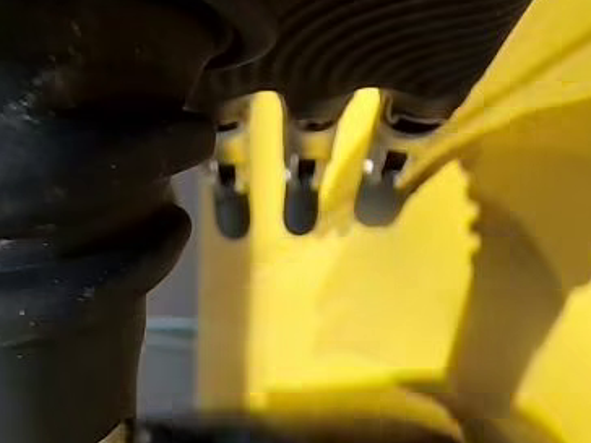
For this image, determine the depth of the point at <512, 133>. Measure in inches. Around 6.8 in.
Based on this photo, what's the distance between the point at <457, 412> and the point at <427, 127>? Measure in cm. They're about 9.3 cm apart.
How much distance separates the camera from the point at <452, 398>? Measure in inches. 6.5 in from the camera.
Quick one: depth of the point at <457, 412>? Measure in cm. It's roughly 16.3 cm from the lens.
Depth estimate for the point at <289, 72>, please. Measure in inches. It's 4.1 in away.
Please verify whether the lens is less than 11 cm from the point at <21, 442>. yes
